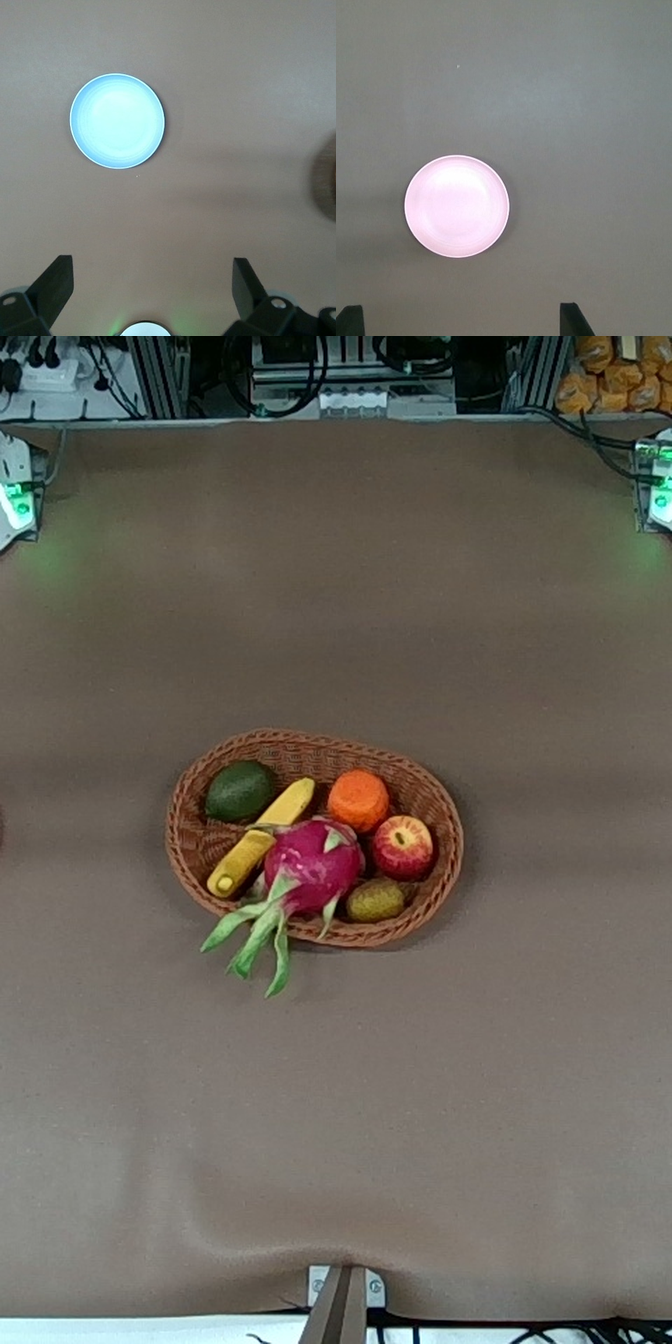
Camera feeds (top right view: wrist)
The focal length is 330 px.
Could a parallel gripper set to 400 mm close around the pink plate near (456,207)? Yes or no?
yes
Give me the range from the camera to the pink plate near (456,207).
64.3 cm
